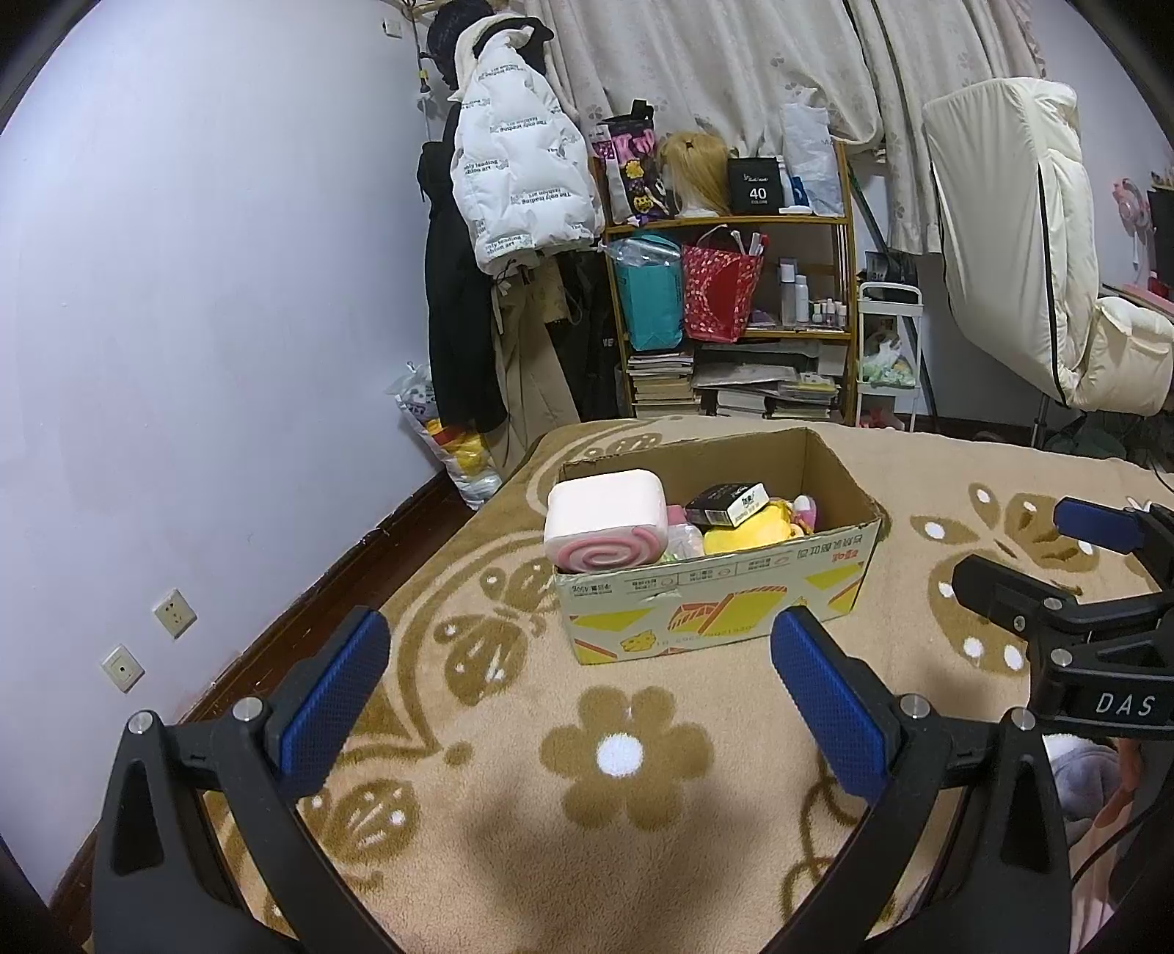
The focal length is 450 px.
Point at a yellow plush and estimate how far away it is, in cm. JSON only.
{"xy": [748, 536], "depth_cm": 34.0}
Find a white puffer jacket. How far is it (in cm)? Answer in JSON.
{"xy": [513, 161], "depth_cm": 82.5}
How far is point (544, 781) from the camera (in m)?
0.259
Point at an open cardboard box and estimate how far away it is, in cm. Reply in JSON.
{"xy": [722, 595], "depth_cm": 30.4}
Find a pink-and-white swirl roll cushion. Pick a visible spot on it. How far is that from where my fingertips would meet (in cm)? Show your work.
Where the fingertips would meet: pixel (579, 596), depth ≈ 13.1 cm
Pink-and-white swirl roll cushion: pixel (606, 522), depth ≈ 27.4 cm
Forward = object depth − fingertip depth = 27.4 − 13.1 = 14.3 cm
Right of the fingertips ≈ 1.6 cm
Down from the fingertips ≈ -0.8 cm
Straight-line distance = √(forward² + right² + down²) = √(14.3² + 1.6² + (-0.8)²) = 14.4 cm
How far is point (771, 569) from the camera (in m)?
0.291
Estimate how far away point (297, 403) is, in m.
0.969
